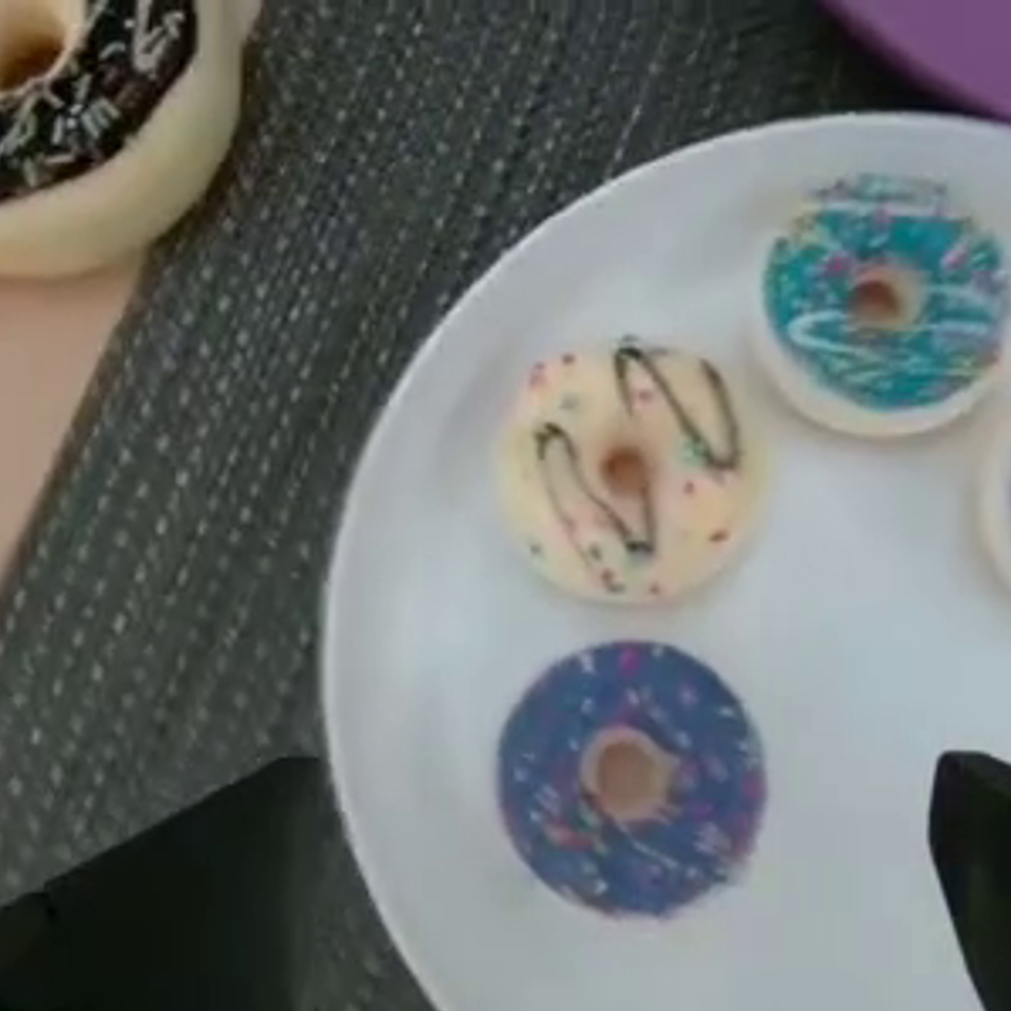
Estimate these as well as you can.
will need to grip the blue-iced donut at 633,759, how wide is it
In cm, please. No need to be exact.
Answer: 5
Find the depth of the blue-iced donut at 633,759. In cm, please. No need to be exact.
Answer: 19
